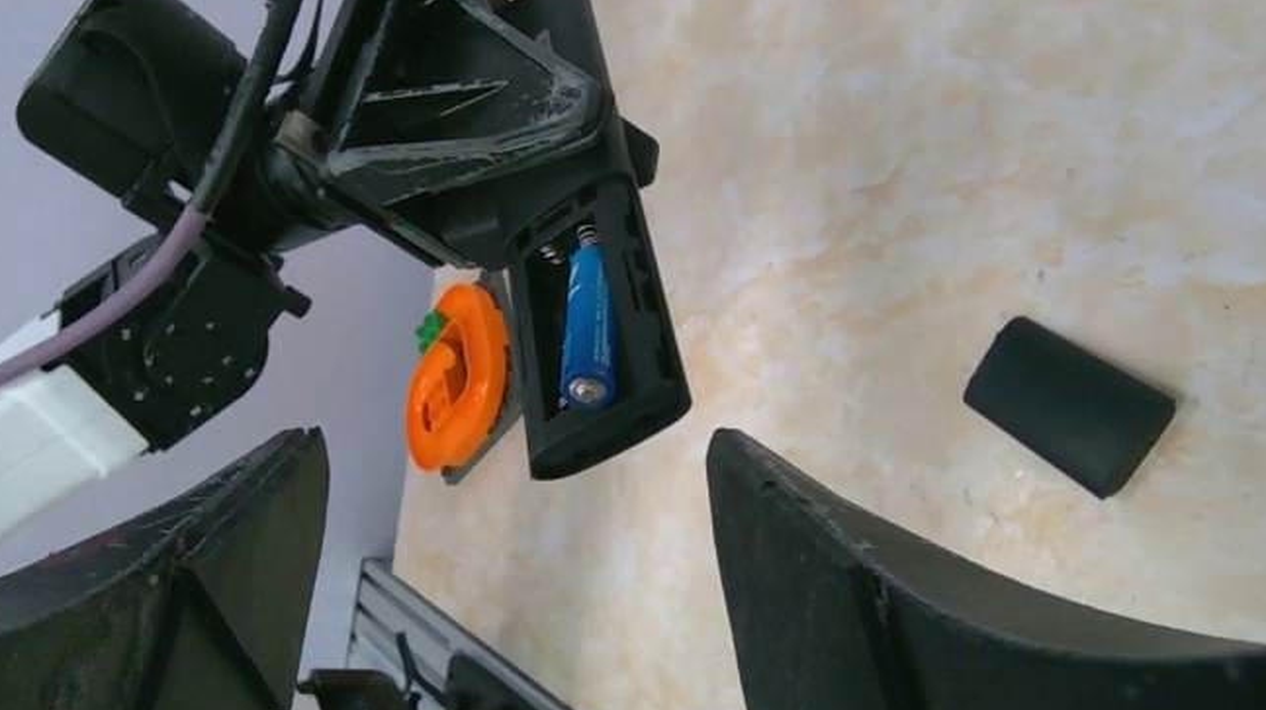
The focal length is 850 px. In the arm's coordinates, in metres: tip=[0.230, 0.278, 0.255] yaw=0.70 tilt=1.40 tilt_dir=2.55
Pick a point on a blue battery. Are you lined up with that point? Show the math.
Blue battery: pixel (587, 323)
Going straight down, the gripper lands at: (1162, 540)
Gap right in the image ≈ -0.003 m
Gap up in the image ≈ 0.029 m
Image right, in the arm's axes = (cos(yaw), sin(yaw)) = (cos(0.70), sin(0.70)) = (0.765, 0.644)
Image up, in the arm's axes = (-sin(yaw), cos(yaw)) = (-0.644, 0.765)
Move = gap right * image right + gap up * image up = -0.003 * (0.765, 0.644) + 0.029 * (-0.644, 0.765) = (-0.021, 0.020) m
Target = tip + move = (0.230, 0.278) + (-0.021, 0.020) = (0.209, 0.298) m
Distance to move = sqrt((-0.021)^2 + 0.020^2) = 0.029 m
Lined up (within 0.02 m)? 0.029 >= 0.02, so no
